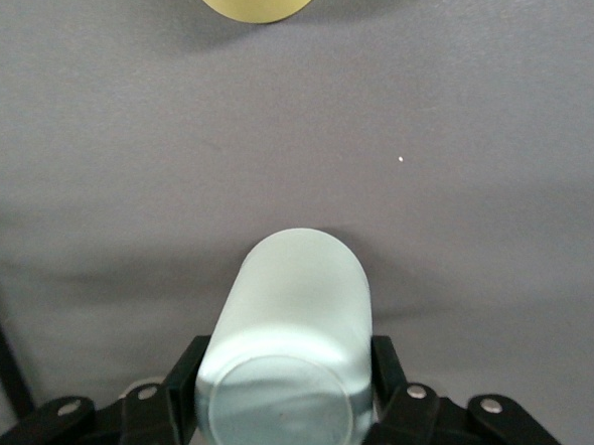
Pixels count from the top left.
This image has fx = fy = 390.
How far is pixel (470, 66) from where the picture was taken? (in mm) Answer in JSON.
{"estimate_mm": 188}

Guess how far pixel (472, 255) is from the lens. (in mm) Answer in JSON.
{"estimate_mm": 208}

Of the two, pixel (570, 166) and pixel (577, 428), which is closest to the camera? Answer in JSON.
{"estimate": "pixel (570, 166)"}

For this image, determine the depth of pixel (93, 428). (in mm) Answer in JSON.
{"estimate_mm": 109}

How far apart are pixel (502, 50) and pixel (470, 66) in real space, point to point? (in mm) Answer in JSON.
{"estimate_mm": 17}

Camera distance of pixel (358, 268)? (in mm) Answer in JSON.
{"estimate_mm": 194}

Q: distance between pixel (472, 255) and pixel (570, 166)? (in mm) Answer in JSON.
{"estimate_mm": 67}

